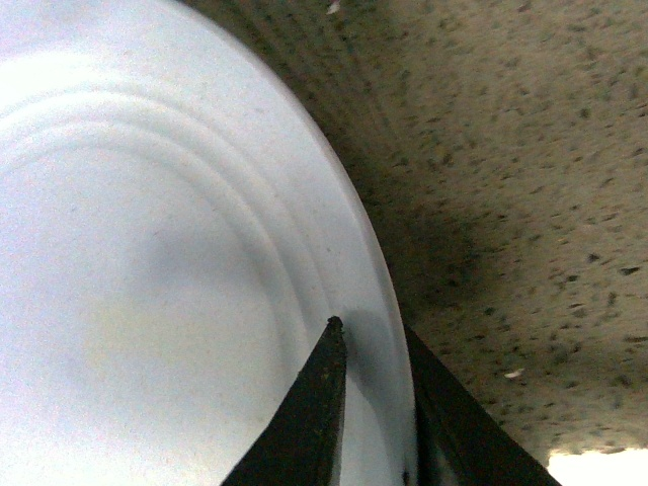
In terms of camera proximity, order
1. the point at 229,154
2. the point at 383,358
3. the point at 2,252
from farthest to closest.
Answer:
the point at 2,252 → the point at 229,154 → the point at 383,358

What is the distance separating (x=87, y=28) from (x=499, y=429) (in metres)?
0.14

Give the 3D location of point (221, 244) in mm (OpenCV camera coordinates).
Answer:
(-29, -1, 113)

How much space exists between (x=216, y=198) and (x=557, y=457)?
10.9 centimetres

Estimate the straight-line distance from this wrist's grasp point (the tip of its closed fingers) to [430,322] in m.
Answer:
0.02

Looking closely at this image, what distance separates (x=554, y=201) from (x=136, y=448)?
5.22 inches

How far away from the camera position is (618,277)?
92 mm

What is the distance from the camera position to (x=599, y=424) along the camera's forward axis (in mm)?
93

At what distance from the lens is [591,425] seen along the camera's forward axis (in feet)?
0.31

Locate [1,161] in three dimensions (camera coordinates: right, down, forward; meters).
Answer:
(-0.107, -0.029, 0.132)

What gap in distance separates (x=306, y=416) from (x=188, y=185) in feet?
0.25

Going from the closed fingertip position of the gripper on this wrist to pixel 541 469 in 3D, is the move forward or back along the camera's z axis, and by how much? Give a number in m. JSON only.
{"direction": "back", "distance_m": 0.040}

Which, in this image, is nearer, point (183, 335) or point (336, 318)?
point (336, 318)

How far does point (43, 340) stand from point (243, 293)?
2.85 inches

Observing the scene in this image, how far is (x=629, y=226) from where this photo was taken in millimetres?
91

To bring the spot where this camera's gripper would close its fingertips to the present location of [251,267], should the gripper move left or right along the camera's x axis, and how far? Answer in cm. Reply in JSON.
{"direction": "left", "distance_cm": 2.8}

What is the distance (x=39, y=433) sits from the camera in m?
0.13

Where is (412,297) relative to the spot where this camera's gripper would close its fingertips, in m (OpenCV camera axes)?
(0.015, -0.010, 0.004)

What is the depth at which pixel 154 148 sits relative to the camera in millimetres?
117

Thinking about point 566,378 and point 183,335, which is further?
point 183,335

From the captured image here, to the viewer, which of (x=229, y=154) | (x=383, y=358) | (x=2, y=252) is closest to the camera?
(x=383, y=358)

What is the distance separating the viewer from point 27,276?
130mm

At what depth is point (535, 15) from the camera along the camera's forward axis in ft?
0.31

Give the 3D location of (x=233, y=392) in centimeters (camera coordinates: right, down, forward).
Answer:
(-2.5, 4.0, 11.1)

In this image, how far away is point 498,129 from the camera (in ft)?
0.32

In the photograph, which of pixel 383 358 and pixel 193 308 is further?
pixel 193 308

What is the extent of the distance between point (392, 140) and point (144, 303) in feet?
0.28
